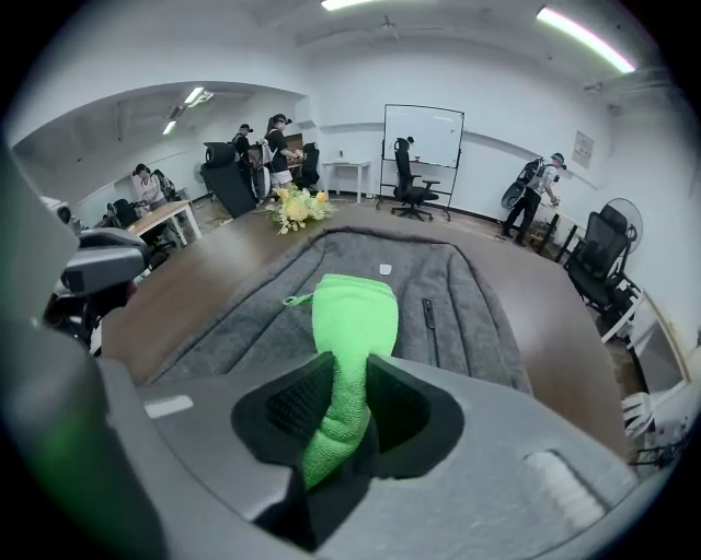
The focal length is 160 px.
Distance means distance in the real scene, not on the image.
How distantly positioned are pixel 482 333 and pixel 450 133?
2.903 metres

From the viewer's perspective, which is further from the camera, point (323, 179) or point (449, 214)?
point (323, 179)

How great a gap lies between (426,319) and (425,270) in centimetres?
8.0

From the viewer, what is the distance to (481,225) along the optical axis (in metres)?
2.243

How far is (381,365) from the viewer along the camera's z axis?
0.274 feet

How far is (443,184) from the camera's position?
93.92 inches

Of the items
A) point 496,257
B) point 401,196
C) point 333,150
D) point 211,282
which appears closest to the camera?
point 211,282

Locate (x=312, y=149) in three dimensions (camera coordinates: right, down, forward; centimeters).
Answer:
(-75.4, -236.6, 269.3)

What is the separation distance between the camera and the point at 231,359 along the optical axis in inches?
4.85

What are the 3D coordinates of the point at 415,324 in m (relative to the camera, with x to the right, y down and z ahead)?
(0.068, 0.055, 0.165)

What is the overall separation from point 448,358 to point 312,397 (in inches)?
4.95

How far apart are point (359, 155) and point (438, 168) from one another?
1435mm

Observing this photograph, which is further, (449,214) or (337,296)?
(449,214)

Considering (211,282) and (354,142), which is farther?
(354,142)

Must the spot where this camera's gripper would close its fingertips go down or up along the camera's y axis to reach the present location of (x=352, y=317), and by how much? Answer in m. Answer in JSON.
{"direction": "up", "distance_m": 0.022}

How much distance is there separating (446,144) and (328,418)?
299.5 centimetres

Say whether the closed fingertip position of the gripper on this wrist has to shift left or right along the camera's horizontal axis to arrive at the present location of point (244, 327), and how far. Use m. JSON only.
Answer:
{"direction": "left", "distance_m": 0.105}

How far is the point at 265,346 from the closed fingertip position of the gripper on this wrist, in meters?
0.090

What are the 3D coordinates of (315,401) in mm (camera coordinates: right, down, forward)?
(-21, 74, 79)

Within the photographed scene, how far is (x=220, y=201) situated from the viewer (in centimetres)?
78.0

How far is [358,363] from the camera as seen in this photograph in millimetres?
96

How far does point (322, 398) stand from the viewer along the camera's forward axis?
0.083 m

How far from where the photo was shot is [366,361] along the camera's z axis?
9.6cm

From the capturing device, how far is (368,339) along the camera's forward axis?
0.103 meters

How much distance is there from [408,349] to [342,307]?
0.082 metres

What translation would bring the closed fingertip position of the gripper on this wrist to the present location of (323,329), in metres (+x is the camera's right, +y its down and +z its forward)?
(-0.013, -0.013, 0.004)

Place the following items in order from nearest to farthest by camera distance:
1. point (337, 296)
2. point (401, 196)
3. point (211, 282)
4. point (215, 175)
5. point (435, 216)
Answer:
point (337, 296) < point (211, 282) < point (215, 175) < point (401, 196) < point (435, 216)
